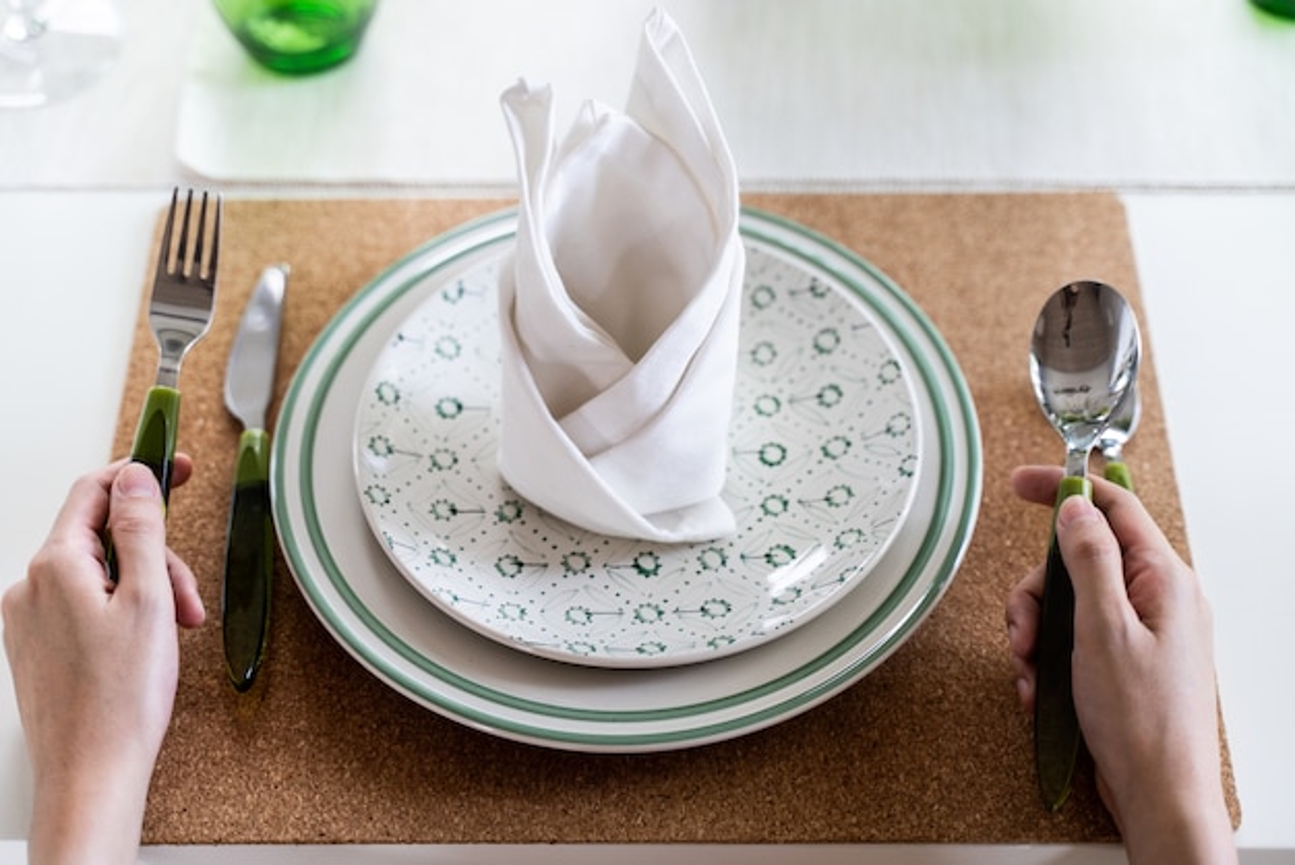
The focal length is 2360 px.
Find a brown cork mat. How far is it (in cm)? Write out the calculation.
Location: (720, 791)
Opposite edges: (183, 683), (1176, 493)
Span in pixels = √((1176 - 183)² + (683 - 493)²) = 1011 px
True span ≈ 36.8 cm
Distance from the camera = focal length · true span / span in pixels = 2360 · 36.8 / 1011 = 85.9 cm
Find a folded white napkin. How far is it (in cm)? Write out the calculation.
Location: (623, 305)
Opposite edges: (619, 532), (656, 11)
Span in pixels = √((656 - 619)² + (532 - 11)²) = 522 px
True span ≈ 19.0 cm
Distance from the camera = focal length · true span / span in pixels = 2360 · 19.0 / 522 = 85.9 cm
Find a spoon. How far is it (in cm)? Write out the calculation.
Location: (1080, 414)
Opposite edges: (1047, 803), (1089, 282)
Span in pixels = √((1089 - 1047)² + (803 - 282)²) = 523 px
True span ≈ 20.8 cm
Distance from the camera = focal length · true span / span in pixels = 2360 · 20.8 / 523 = 93.9 cm
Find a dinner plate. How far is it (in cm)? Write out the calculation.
Location: (594, 690)
Opposite edges: (278, 528), (967, 541)
Span in pixels = √((967 - 278)² + (541 - 528)²) = 689 px
True span ≈ 25.2 cm
Distance from the camera = focal length · true span / span in pixels = 2360 · 25.2 / 689 = 86.3 cm
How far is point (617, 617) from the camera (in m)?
0.853
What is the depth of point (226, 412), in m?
0.964
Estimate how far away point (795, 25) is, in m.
1.175
